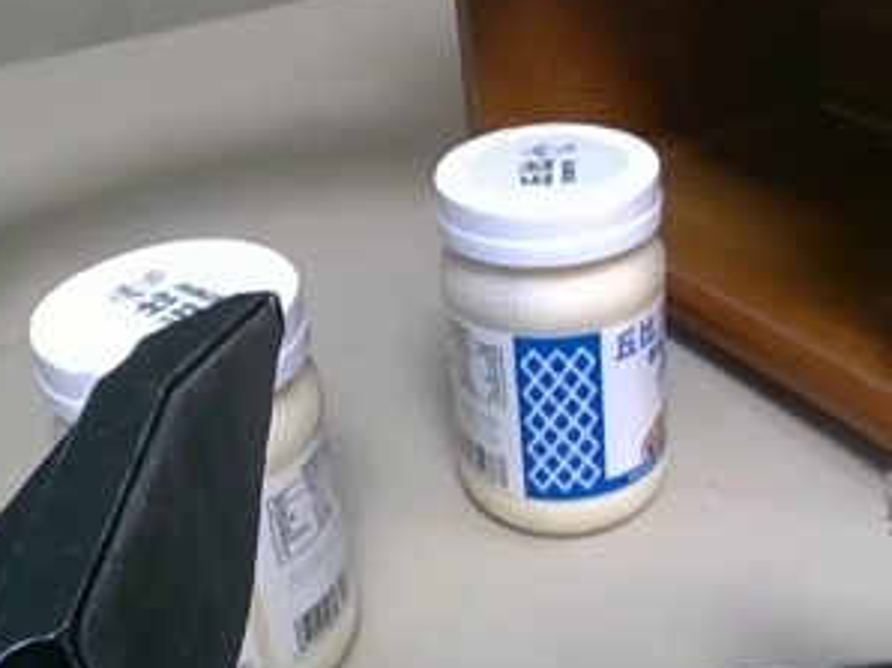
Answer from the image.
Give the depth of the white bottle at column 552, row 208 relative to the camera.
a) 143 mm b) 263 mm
b
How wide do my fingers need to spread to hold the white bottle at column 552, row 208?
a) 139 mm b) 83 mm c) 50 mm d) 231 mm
c
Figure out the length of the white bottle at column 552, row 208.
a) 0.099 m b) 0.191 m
a
